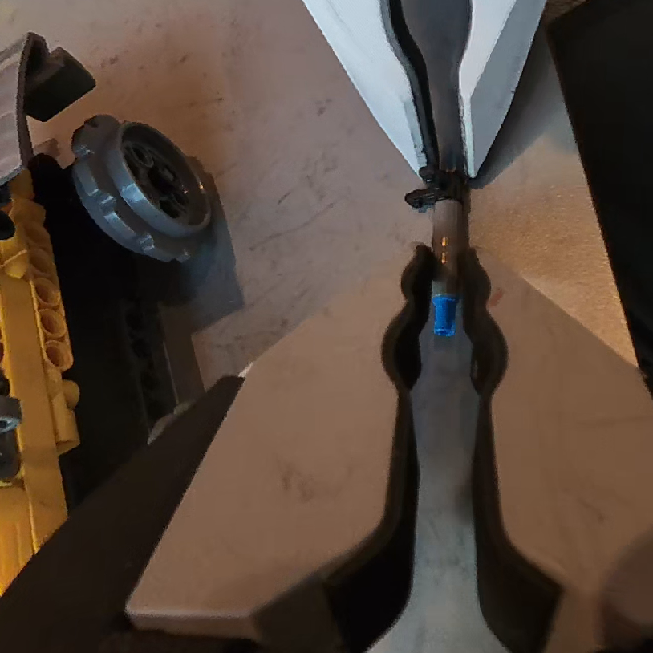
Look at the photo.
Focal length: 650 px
Is it the spot at pixel (333,365) or the yellow toy construction vehicle at (30,298) that's farther from the camera?
Answer: It's the yellow toy construction vehicle at (30,298).
Is the short grey-brown sleeve at (445,226) farther from the camera than the spot at pixel (121,79), or is it the other way around?
Answer: The spot at pixel (121,79) sits farther back.
I need the actual distance from the yellow toy construction vehicle at (30,298) to the short grey-brown sleeve at (445,226), not the on-screen one. In centimetres, please.
Answer: Roughly 9.3 cm.
Does the spot at pixel (281,604) lie beyond 10 cm of the camera?
Answer: no
What's the camera depth reading for the spot at pixel (215,34), in centimetres?
Answer: Estimated at 20.8 cm.
What is the true 3D distance from the spot at pixel (281,604) to the spot at pixel (215,34), in centimetres?
Answer: Best guess: 18.6 cm.
